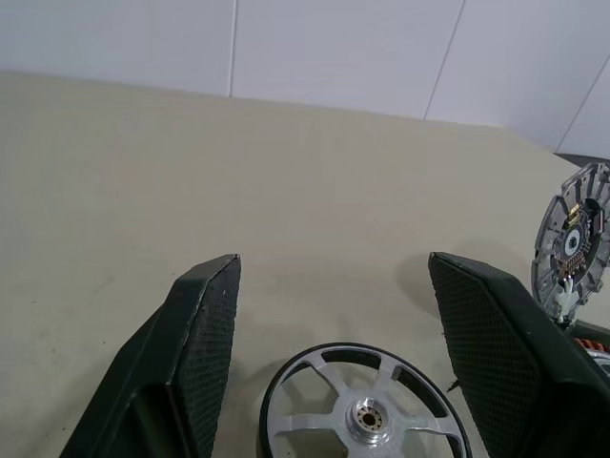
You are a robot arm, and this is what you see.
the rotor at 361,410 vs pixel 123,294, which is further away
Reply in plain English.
Comparing the rotor at 361,410 with pixel 123,294, the object at greater depth is pixel 123,294.
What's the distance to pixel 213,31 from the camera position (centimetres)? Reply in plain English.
Pixel 213,31 is at a depth of 58.1 cm.
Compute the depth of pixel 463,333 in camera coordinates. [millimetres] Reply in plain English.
Pixel 463,333 appears at a camera distance of 85 mm.
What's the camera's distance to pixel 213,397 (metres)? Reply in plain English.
The depth of pixel 213,397 is 0.075 m.
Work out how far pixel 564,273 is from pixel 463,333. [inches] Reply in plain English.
The distance from pixel 564,273 to pixel 463,333 is 6.6 in.
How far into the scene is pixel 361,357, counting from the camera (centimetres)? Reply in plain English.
Pixel 361,357 has a depth from the camera of 17.3 cm.
